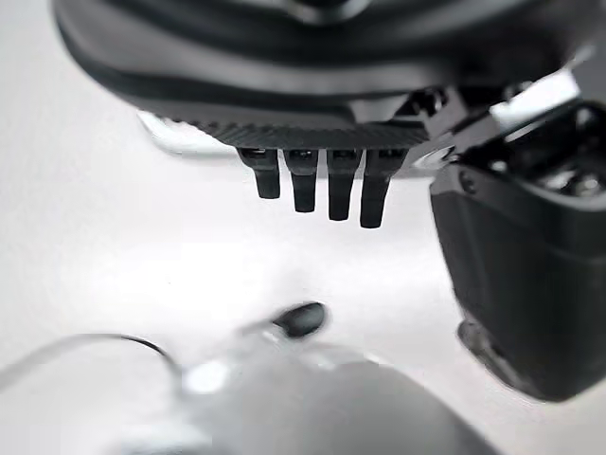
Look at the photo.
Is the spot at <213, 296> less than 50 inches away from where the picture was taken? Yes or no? Yes.
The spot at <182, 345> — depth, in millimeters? 530 millimeters.
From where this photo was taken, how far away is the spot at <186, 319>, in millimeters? 542 millimeters.
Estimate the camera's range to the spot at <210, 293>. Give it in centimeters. 55.8 centimeters.
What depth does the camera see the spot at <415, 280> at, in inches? 24.2 inches.
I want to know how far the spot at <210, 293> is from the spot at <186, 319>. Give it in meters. 0.064 meters.
